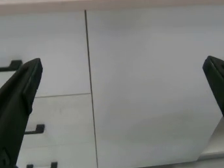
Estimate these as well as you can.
Q1. Find the distance between point x=61, y=64 and the camera.
A1. 44.7 centimeters

Q2. How much distance separates the camera from point x=42, y=23?
A2. 37.8 centimeters

Q3. Find the distance between point x=175, y=16 and the camera.
A3. 39.9 centimeters

Q4. what's the real distance point x=61, y=64 to point x=85, y=145
A4. 32.4 centimeters

Q5. Depth estimate for point x=4, y=131, please.
A5. 8.1 centimeters

